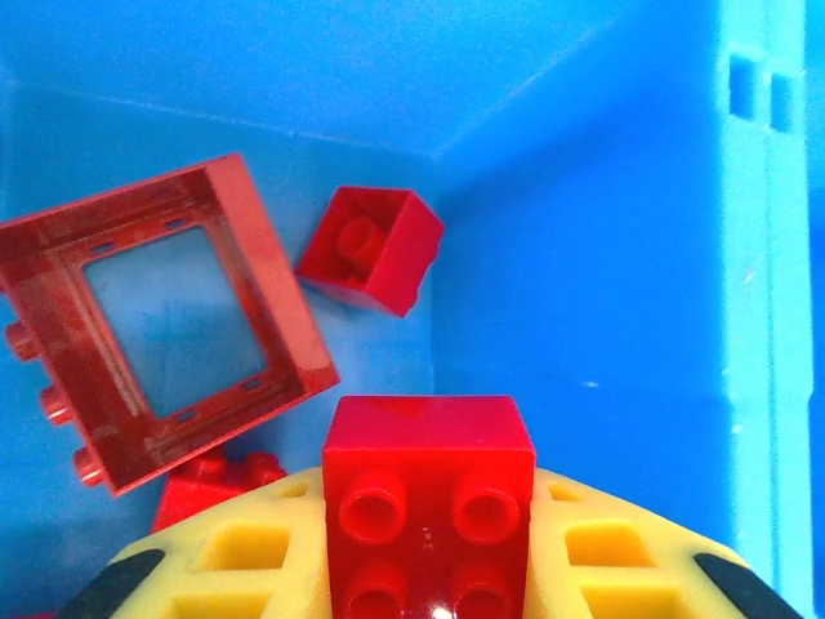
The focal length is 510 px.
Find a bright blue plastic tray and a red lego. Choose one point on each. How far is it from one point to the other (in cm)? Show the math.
Bright blue plastic tray: at (609, 157), depth ≈ 10.6 cm
Red lego: at (428, 476), depth ≈ 7.1 cm
Offset across the image ≈ 6.7 cm
Depth offset = 10.6 - 7.1 = 3.5 cm
Distance = √(offset across the image² + depth offset²) = √(6.7² + 3.5²) = 7.6 cm
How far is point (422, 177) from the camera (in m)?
0.17
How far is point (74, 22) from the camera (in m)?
0.12
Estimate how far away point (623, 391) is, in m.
0.10
